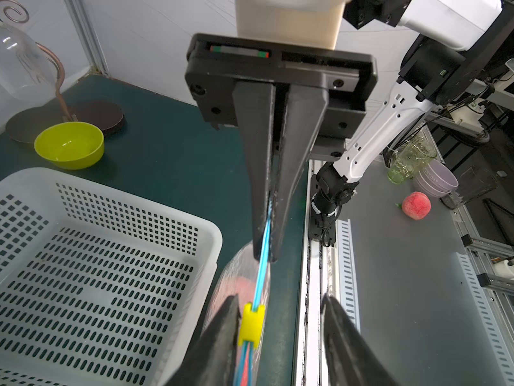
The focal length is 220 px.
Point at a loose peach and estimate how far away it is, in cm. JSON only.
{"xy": [415, 205], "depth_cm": 62.9}
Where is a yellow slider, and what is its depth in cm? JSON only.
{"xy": [252, 322], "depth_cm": 8.7}
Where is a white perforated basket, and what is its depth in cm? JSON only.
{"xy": [198, 230], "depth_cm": 38.2}
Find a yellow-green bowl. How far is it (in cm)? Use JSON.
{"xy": [70, 143], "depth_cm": 49.0}
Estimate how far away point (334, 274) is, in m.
0.494
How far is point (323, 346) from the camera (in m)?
0.409
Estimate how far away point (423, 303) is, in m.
0.511
